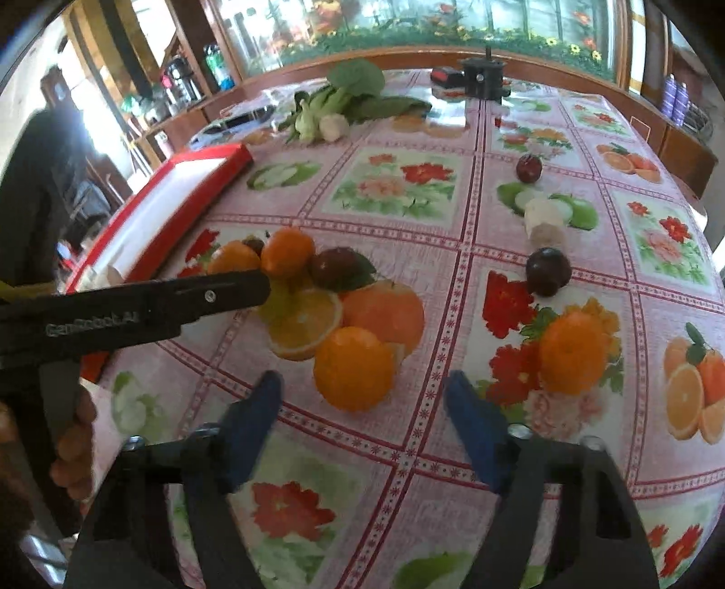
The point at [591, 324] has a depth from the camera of 89 mm.
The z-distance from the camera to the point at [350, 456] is 112 mm.
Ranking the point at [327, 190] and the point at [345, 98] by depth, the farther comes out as the point at [345, 98].
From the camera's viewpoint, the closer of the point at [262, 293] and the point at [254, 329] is the point at [262, 293].
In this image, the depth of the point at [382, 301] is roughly 151 mm.
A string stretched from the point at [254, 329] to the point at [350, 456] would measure 92 mm.
